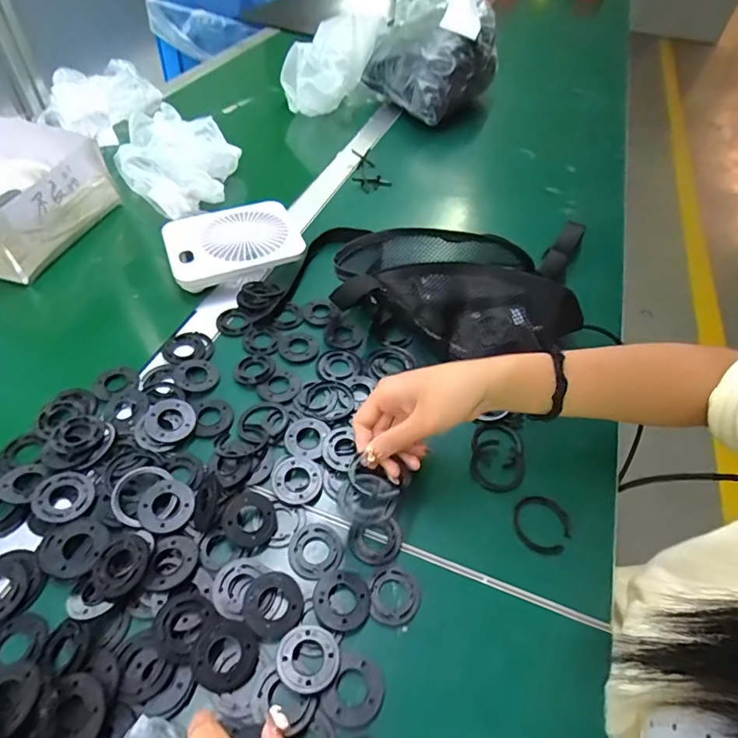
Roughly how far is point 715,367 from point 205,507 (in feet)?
1.462

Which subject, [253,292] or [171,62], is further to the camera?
[171,62]

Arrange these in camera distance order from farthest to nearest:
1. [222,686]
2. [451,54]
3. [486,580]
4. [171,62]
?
1. [171,62]
2. [451,54]
3. [486,580]
4. [222,686]

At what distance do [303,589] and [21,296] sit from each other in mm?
523

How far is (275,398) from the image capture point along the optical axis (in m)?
0.490

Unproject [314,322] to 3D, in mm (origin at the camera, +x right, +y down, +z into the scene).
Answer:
(-65, -55, 568)

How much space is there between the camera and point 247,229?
2.056 feet

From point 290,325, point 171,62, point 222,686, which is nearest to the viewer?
point 222,686

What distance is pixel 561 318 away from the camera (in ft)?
1.775

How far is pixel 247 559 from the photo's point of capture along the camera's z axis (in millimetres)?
383

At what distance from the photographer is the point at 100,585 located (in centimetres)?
35.4

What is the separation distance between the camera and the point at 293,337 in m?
0.549

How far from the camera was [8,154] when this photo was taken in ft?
2.222

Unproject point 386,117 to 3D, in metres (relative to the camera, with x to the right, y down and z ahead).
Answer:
(0.036, -0.516, 0.984)

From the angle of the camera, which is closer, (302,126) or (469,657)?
(469,657)

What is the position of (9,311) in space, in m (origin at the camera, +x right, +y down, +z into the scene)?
(-0.470, -0.075, 0.627)

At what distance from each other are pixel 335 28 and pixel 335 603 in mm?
899

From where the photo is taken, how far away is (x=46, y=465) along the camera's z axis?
1.371 feet

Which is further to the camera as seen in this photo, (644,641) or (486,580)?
(486,580)

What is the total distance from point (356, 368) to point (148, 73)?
1.463 metres

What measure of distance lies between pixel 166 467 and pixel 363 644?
22.8 centimetres

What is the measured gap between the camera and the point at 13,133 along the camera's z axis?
68.1cm

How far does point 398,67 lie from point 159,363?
0.778m
